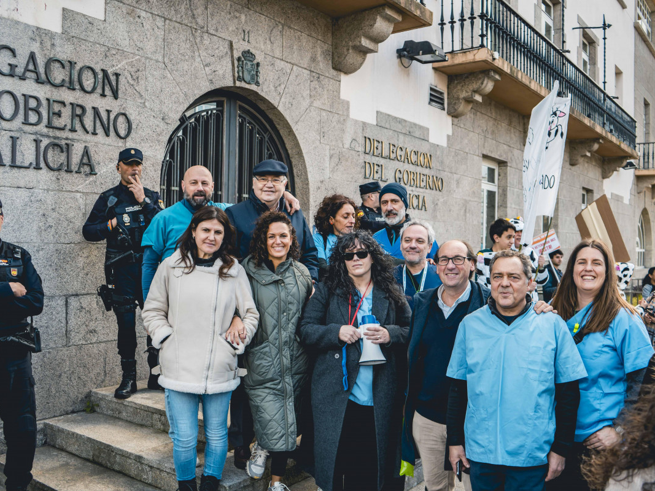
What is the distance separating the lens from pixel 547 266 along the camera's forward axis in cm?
641

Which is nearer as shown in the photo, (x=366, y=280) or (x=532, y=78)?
(x=366, y=280)

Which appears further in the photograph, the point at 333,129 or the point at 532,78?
the point at 532,78

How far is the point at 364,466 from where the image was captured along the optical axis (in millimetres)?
3228

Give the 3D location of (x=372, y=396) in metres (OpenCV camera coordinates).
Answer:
(0.25, 0.85, 3.22)

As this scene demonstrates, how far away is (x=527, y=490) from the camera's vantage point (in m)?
2.58

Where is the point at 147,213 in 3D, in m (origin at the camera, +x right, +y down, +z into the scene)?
(-1.45, -0.26, 4.56)

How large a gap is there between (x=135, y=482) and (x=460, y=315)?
7.99 ft

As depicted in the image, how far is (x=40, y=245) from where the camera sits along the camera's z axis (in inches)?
175

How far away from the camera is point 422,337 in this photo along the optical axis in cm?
315

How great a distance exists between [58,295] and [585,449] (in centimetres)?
389

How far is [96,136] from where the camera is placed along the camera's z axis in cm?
481

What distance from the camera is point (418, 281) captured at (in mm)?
3748

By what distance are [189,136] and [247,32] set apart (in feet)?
4.39

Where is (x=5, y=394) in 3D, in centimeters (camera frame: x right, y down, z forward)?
(-196, 91, 343)

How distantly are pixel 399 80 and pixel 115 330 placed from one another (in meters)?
5.60

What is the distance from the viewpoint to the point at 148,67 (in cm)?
519

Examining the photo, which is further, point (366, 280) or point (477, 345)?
point (366, 280)

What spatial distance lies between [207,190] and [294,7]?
3520 mm

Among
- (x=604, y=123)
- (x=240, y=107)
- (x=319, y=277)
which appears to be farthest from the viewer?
(x=604, y=123)

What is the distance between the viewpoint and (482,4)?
30.6 feet

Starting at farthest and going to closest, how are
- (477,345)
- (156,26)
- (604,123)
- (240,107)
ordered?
(604,123), (240,107), (156,26), (477,345)

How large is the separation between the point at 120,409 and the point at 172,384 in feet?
5.41
